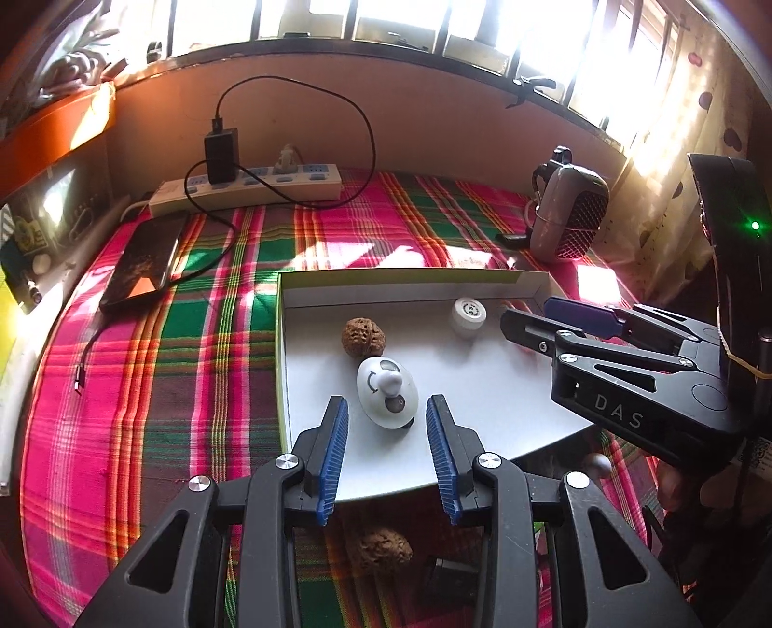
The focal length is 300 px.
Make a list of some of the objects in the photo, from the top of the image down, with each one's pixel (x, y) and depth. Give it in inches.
- black power adapter: [221, 146]; 10.5 in
- white power strip: [311, 182]; 12.6 in
- gray portable speaker: [573, 200]; 10.4 in
- black smartphone: [141, 275]; 7.8 in
- white bottle cap: [468, 315]; 8.5 in
- white shallow box: [498, 389]; 8.0 in
- white egg-shaped toy: [387, 392]; 6.4 in

